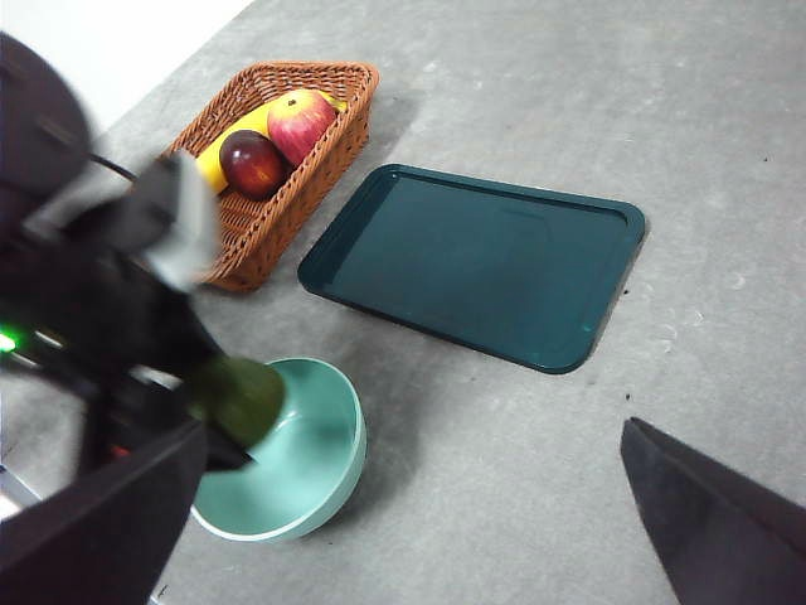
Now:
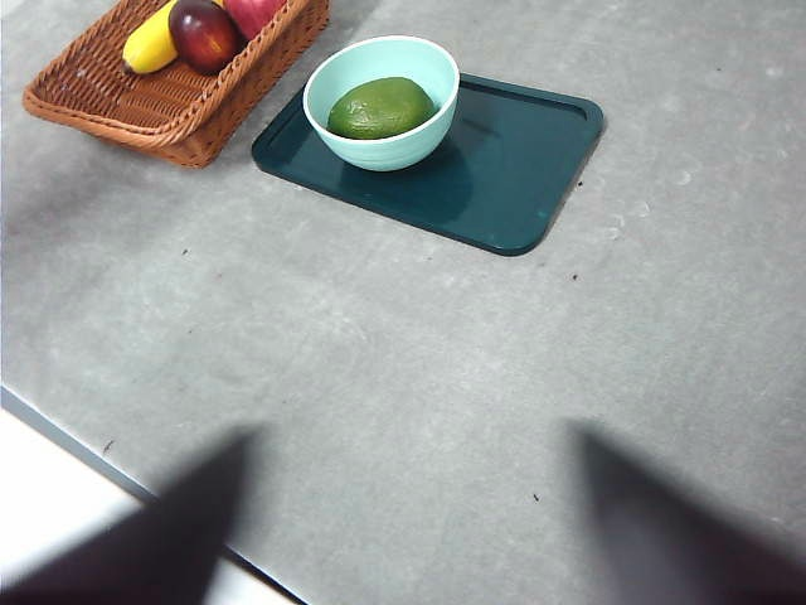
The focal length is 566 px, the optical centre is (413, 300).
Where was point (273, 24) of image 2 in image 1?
[315, 153]
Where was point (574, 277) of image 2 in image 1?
[627, 397]
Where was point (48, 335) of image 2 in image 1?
hidden
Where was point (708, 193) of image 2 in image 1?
[766, 297]
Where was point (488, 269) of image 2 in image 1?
[534, 389]
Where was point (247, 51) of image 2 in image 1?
[291, 181]
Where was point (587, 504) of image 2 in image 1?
on the gripper
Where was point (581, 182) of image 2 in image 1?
[627, 290]
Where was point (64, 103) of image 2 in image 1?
hidden
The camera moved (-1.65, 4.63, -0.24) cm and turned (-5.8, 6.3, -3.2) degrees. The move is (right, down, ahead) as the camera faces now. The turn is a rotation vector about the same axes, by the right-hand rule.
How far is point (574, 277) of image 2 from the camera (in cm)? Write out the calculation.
Same point in image 1: (627, 397)
Lens distortion: small
Corrected for the turn = (627, 397) rotated by (5.8, -6.3, 3.2) degrees = (552, 346)
Shift in y = 346 - 277 = 69 px
Pixels from centre = 346 - 300 = 46 px
Depth = (focal length · move down - pixels from centre · move ahead) / shift = (566 · 4.63 - 46 · (-0.24)) / 69 = (2620.58 - (-11.04)) / 69 = 2631.62 / 69 = 38.1 cm
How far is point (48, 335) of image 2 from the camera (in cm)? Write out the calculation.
Same point in image 1: hidden, so can't triangulate
Estimated depth ≈ 42.7 cm
